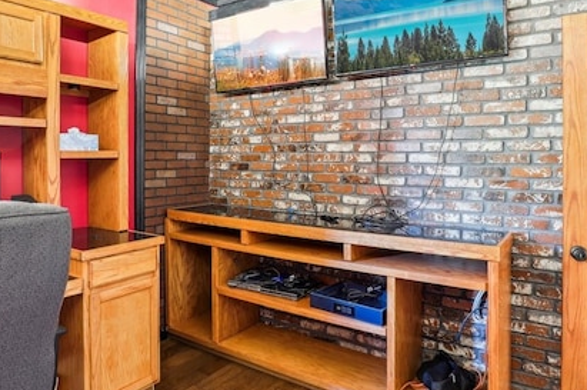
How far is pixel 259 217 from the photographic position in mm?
2901

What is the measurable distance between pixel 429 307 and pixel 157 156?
7.00 feet

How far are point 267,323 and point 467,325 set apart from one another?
1423 millimetres

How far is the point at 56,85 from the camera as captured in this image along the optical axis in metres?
2.25

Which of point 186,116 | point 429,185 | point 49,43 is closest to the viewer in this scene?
point 49,43

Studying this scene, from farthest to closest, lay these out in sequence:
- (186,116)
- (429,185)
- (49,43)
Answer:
(186,116) → (429,185) → (49,43)

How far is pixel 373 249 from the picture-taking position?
2662 mm

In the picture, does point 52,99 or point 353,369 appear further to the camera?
point 353,369

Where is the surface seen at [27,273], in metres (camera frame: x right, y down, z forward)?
(-0.83, 0.24, 1.31)

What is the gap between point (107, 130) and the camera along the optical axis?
2664 mm

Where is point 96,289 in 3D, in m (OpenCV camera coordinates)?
(-1.01, 0.48, 2.19)

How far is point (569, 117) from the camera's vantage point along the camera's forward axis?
2252mm

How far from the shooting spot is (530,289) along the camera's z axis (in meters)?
2.49

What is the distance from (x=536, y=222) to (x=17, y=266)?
7.92 feet

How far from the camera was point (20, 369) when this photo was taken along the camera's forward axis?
1442 millimetres

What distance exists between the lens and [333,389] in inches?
102

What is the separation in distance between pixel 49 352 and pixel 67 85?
1601mm

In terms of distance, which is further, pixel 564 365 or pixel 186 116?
pixel 186 116

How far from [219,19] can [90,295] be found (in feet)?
7.55

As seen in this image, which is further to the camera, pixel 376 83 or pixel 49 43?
pixel 376 83

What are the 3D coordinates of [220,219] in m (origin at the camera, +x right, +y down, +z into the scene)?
(-0.49, 0.15, 2.89)

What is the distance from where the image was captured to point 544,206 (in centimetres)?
241

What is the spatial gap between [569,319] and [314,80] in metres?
2.00
